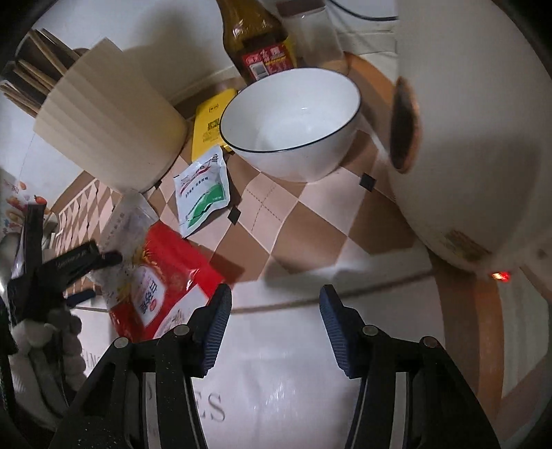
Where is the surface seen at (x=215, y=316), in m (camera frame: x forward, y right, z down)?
(0.083, -0.026, 0.036)

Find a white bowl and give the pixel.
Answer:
(293,128)

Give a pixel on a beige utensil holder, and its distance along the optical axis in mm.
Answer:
(110, 135), 165 mm

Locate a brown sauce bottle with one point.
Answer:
[259, 38]

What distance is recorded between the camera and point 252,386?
13.1cm

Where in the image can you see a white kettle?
[476, 138]

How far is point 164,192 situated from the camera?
24.1 cm

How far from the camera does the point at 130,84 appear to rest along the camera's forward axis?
15.5cm

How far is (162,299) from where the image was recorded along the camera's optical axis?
183 mm

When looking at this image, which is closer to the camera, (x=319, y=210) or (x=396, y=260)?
(x=396, y=260)

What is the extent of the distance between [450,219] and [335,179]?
0.336 feet

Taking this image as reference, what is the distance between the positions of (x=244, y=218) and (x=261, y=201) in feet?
0.07

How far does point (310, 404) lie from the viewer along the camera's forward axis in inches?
4.49

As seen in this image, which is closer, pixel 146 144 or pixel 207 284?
pixel 207 284

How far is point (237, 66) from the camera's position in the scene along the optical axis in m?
0.20

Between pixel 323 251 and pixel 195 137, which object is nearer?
pixel 323 251

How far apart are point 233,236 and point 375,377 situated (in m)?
0.16

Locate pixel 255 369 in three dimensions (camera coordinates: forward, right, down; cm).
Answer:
(13.6, -1.5, 10.4)

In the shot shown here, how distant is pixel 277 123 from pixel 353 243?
0.14 metres

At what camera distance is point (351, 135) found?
13.7cm

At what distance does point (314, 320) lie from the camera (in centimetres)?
13.8

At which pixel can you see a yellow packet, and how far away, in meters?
(209,124), 0.244 meters

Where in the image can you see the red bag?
(159, 283)
